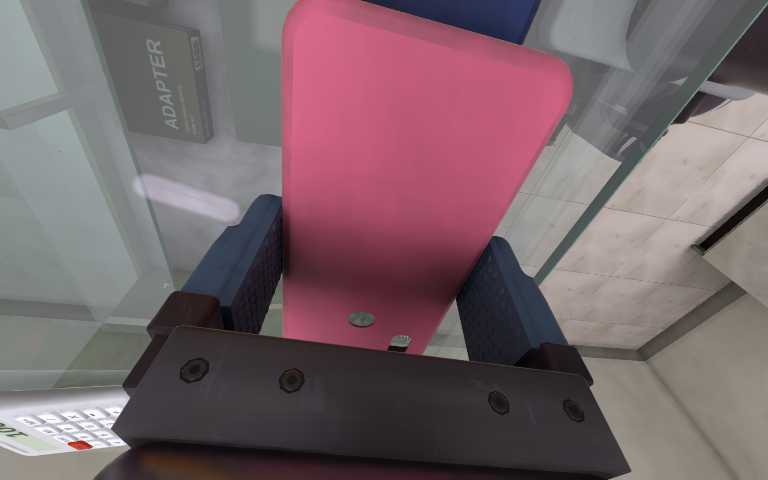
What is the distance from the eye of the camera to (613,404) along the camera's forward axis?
190.7 cm

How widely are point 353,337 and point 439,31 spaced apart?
13.9 centimetres

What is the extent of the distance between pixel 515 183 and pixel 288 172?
0.08 m

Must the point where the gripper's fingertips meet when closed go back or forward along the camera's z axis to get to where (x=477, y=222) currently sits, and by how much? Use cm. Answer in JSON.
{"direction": "back", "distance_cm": 2.2}

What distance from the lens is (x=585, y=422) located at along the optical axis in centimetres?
6.4

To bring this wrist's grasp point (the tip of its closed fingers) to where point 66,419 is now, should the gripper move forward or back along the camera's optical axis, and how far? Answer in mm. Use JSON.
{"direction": "forward", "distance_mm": 122}

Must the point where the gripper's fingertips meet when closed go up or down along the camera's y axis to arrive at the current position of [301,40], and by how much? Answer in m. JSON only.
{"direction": "up", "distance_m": 0.054}

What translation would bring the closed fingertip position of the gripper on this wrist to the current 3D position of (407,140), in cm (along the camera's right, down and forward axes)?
(0.9, -3.5, -4.1)

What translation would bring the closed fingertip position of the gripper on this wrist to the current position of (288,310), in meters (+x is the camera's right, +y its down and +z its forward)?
(-0.045, 0.030, 0.014)

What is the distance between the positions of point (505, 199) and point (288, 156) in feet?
0.24

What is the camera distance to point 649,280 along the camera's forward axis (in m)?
1.78

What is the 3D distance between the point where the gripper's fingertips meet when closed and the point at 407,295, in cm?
2.5

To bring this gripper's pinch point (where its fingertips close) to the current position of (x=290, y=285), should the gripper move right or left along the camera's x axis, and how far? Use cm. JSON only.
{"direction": "left", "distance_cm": 4.1}

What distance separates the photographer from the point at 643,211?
143.9 centimetres

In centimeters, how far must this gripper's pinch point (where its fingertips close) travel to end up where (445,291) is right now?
3.5

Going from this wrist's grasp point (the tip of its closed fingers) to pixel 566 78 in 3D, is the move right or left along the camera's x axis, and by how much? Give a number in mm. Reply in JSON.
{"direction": "right", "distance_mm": 51}

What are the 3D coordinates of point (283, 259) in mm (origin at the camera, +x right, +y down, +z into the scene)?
(-43, 8, 126)

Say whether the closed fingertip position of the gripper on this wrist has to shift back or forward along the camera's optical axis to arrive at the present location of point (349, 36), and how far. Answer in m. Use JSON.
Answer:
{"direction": "back", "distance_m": 0.058}

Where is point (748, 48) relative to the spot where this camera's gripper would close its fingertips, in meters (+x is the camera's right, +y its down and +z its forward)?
(0.402, -0.215, 0.194)

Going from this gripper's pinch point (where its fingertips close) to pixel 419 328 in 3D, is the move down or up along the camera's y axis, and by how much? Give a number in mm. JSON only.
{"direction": "down", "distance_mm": 42}
